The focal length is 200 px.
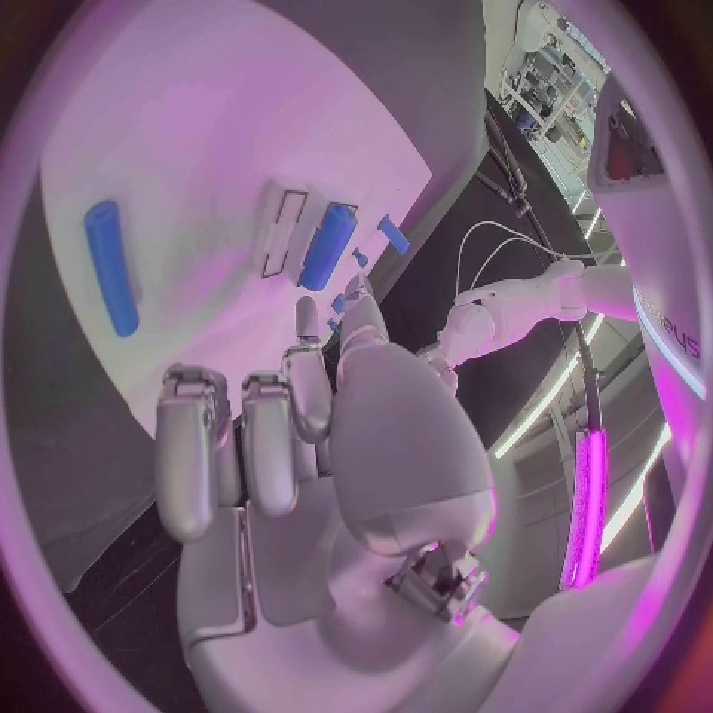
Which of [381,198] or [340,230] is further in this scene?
[381,198]

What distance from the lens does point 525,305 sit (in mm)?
316

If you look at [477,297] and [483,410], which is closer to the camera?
[477,297]

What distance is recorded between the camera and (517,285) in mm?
324

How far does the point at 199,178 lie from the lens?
0.196 feet

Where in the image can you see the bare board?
[107, 268]

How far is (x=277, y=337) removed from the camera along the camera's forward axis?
246 millimetres

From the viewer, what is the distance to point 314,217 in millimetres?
125

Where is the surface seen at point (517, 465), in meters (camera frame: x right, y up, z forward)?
(2.170, -1.143, 1.905)

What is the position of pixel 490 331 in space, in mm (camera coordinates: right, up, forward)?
(269, 37, 327)

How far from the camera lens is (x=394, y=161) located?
16.4 centimetres

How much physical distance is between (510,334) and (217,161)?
478 millimetres

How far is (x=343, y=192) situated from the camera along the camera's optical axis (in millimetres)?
147

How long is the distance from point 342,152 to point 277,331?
174mm

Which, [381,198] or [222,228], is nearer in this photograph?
[222,228]

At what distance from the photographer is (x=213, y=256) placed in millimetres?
95

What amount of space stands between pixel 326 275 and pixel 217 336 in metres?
0.102

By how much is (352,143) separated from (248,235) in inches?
3.52
